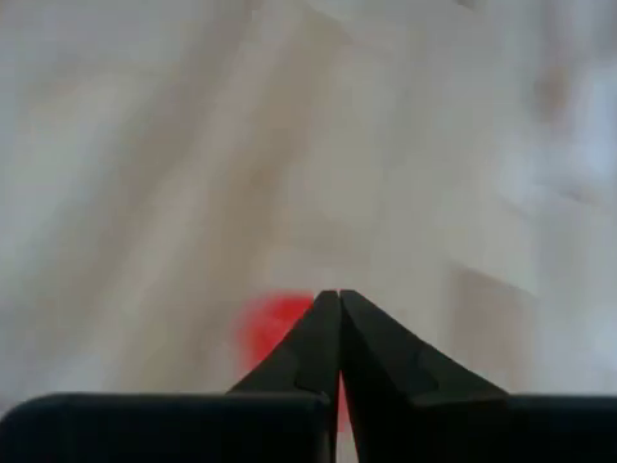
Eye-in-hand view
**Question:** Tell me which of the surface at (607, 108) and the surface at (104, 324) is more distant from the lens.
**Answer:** The surface at (607, 108).

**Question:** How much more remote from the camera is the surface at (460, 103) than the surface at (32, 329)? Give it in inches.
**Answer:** Approximately 5 in.

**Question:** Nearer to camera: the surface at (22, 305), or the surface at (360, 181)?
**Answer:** The surface at (22, 305).

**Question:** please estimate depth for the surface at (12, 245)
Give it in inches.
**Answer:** Approximately 6 in.

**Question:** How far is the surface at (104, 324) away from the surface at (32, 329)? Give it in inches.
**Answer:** Approximately 1 in.

